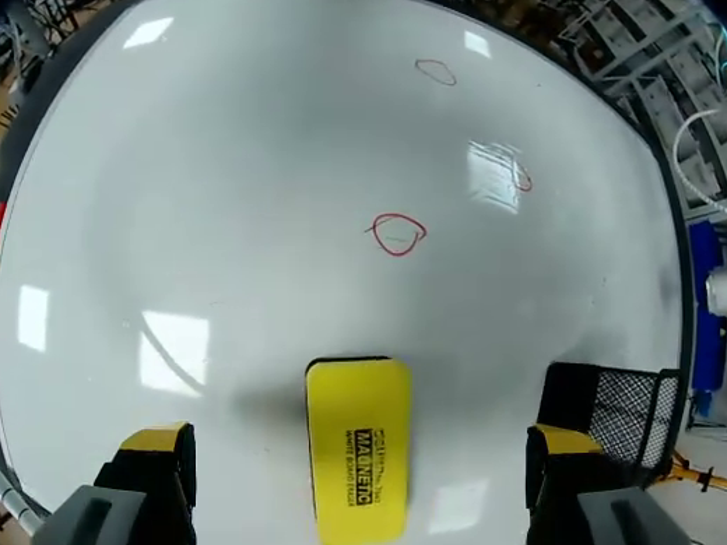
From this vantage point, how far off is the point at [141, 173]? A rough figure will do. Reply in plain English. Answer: 0.14 metres, roughly.
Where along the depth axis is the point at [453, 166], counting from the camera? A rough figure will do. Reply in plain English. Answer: Close to 0.19 metres.
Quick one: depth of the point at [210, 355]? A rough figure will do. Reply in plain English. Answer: 0.14 metres.
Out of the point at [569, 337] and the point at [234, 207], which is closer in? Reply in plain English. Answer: Closer: the point at [234, 207]
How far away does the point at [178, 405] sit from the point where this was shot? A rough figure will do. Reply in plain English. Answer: The point at [178, 405] sits about 0.13 metres away.
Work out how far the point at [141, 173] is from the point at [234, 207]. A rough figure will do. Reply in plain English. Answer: approx 0.08 metres
